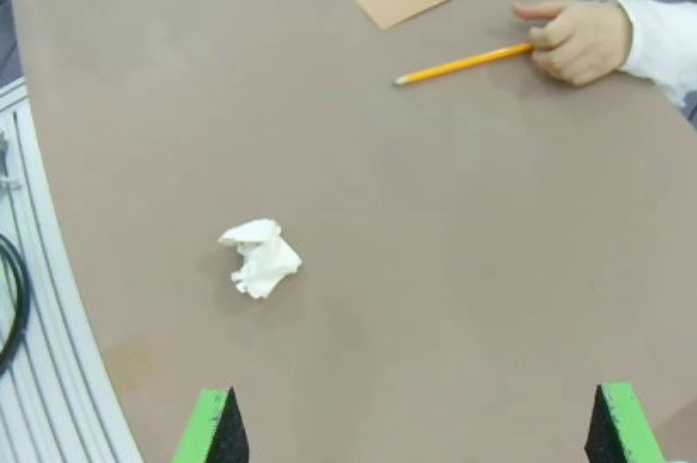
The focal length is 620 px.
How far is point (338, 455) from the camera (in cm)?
43.9
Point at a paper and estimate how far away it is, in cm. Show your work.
Pixel: (258, 239)
Opposite edges: (239, 227), (277, 285)
Size in pixels = sqrt((277 - 239)**2 + (285 - 227)**2) = 69 px
True size ~ 5.5 cm
Depth = focal length * true size / size in pixels = 620 * 5.5 / 69 = 49.4 cm
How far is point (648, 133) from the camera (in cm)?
59.0
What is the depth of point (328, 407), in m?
0.455
